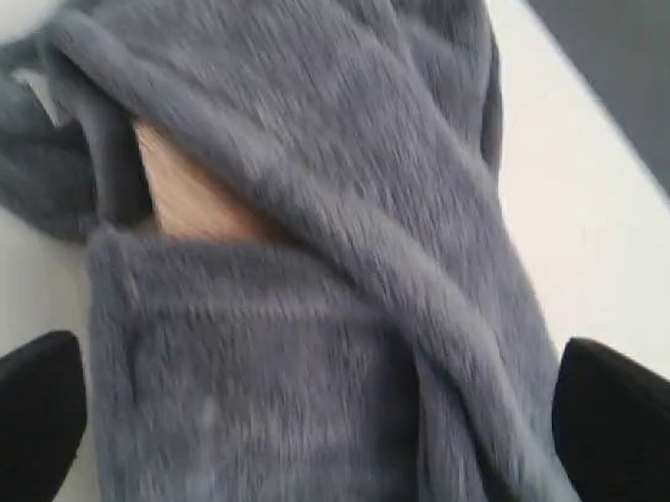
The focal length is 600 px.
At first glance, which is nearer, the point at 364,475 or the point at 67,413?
the point at 67,413

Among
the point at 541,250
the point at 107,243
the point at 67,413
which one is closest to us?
the point at 67,413

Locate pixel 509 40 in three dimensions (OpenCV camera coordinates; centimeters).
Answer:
(10.5, -12.6, 36.5)

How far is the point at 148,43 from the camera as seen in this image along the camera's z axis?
0.224 metres

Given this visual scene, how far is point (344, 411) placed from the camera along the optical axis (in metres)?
0.223

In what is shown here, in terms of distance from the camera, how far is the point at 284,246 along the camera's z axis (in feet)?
0.689

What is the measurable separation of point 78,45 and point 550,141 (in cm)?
25.7

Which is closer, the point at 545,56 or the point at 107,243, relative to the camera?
the point at 107,243

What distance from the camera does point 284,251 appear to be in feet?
0.684

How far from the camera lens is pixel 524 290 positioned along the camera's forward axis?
22.9 centimetres

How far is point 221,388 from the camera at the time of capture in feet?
0.678

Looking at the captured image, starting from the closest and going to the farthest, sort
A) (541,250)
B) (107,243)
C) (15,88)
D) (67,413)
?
(67,413) → (107,243) → (15,88) → (541,250)

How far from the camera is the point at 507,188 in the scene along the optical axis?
33.9 centimetres

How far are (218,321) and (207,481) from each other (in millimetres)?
61

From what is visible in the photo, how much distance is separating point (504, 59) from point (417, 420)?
233 millimetres

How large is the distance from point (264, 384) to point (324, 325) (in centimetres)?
2.9

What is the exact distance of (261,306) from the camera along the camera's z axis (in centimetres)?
20.2

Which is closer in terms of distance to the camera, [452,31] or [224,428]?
[224,428]

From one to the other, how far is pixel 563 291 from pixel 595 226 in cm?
4.6

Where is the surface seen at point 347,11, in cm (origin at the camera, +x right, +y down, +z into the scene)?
(0.5, -9.2, 23.0)

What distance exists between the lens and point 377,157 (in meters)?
0.218

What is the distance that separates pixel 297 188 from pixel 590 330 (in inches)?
7.91

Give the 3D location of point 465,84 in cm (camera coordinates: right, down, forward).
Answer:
(6.5, -8.3, 30.0)
